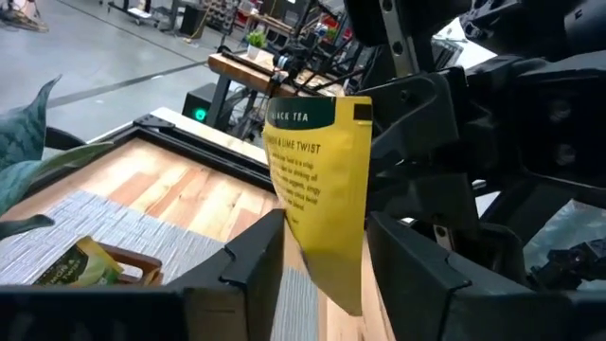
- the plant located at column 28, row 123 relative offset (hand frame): left 18.9 centimetres / up 1.9 centimetres / forward 9.8 centimetres
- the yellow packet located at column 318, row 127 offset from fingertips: left 0.6 centimetres / up 3.8 centimetres / back 0.9 centimetres
